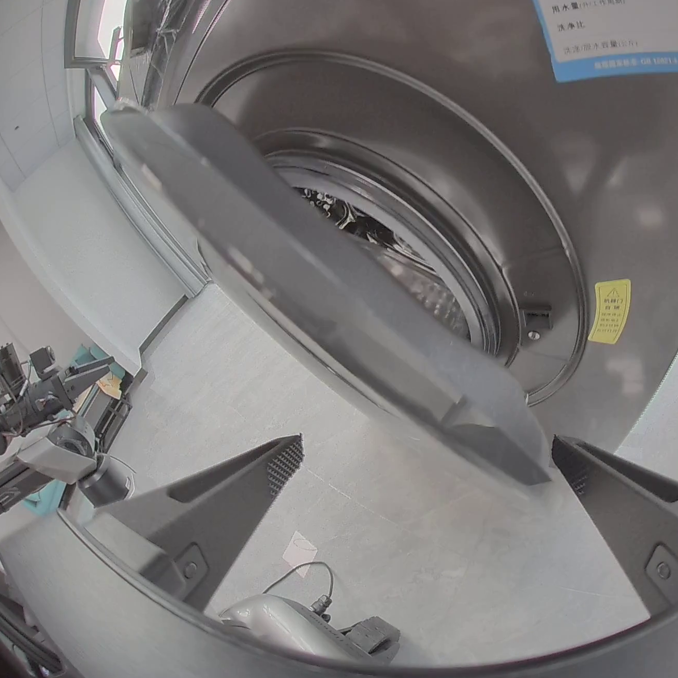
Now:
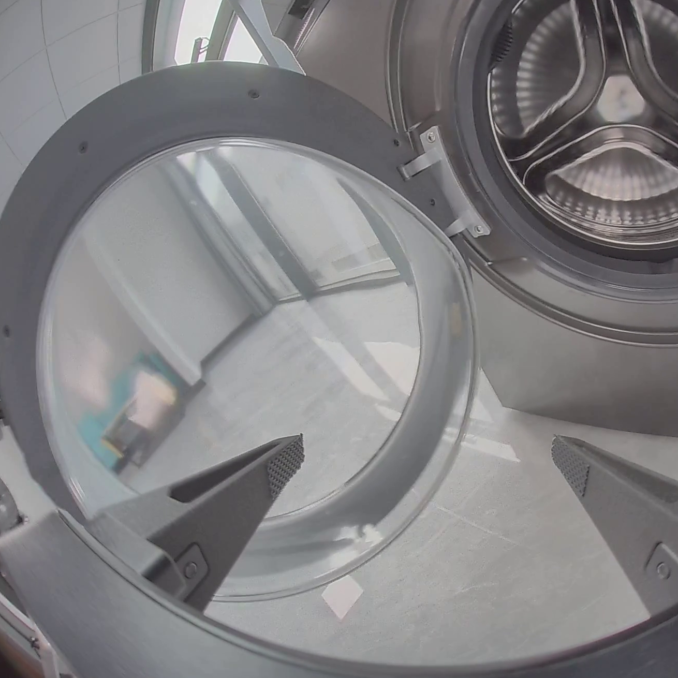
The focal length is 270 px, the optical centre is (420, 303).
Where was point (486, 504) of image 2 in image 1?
[349, 479]
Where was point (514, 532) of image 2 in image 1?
[364, 500]
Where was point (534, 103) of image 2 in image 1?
hidden
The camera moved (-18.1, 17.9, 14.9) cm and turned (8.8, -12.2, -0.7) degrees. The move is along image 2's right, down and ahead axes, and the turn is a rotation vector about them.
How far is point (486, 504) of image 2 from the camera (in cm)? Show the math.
Match in image 1: (349, 479)
Lens distortion: too large to triangulate
Estimated depth ~ 40.4 cm
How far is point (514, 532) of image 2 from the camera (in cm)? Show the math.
Match in image 1: (364, 500)
Lens distortion: too large to triangulate
Estimated depth ~ 33.9 cm
